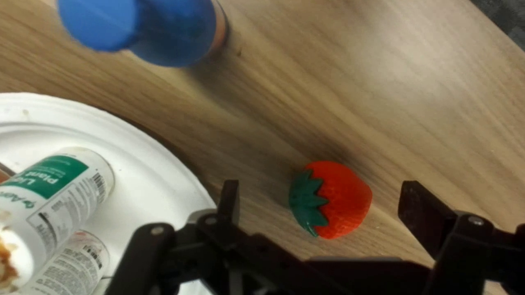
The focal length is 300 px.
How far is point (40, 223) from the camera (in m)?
0.14
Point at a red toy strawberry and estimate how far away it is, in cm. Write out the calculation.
Position in the image: (344, 196)
Edges: (299, 173), (357, 227)
Span in the image = √((357 − 299)² + (227 − 173)²) = 79 px
Real span ≈ 4.4 cm
Distance = focal length × real span / span in the image = 300 × 4.4 / 79 = 16.7 cm
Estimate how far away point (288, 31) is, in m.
0.17
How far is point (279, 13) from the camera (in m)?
0.16
